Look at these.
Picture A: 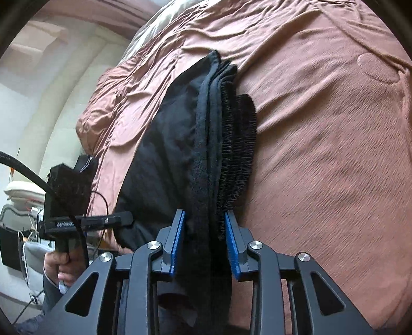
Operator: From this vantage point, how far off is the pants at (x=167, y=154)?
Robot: 15.5 cm
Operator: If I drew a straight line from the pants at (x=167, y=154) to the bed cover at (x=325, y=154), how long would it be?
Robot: 13.4 cm
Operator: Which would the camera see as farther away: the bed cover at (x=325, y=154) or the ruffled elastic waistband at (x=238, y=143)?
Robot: the ruffled elastic waistband
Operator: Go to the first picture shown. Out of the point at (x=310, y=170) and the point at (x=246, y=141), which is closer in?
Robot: the point at (x=310, y=170)
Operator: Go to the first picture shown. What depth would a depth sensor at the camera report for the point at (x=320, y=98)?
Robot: 11.6 cm
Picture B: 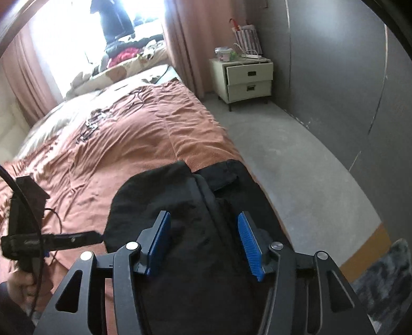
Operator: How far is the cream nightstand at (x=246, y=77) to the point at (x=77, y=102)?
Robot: 141.3 cm
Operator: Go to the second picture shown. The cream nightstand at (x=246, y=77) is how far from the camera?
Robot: 122.0 cm
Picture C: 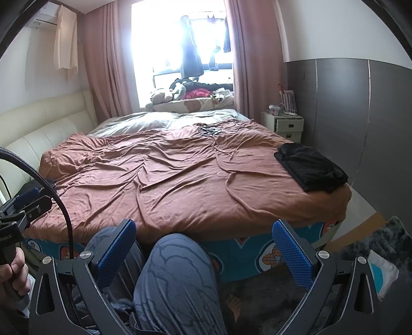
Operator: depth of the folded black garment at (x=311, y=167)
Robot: 48.3 cm
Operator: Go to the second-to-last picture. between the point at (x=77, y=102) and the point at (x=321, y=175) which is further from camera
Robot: the point at (x=77, y=102)
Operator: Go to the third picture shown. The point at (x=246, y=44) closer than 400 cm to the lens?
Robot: yes
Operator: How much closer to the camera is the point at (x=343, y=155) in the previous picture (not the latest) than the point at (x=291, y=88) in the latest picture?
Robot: 98.6 cm
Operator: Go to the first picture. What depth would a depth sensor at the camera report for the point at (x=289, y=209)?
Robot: 11.4 cm
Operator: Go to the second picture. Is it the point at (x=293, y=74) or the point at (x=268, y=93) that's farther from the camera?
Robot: the point at (x=268, y=93)
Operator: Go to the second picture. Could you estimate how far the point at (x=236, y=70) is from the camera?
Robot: 116.8 cm
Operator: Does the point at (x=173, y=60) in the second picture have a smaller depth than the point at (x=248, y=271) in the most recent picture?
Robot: no
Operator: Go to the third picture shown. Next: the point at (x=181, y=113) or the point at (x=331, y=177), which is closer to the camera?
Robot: the point at (x=331, y=177)
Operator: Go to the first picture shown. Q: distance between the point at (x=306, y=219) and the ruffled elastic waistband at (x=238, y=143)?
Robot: 8.1 cm
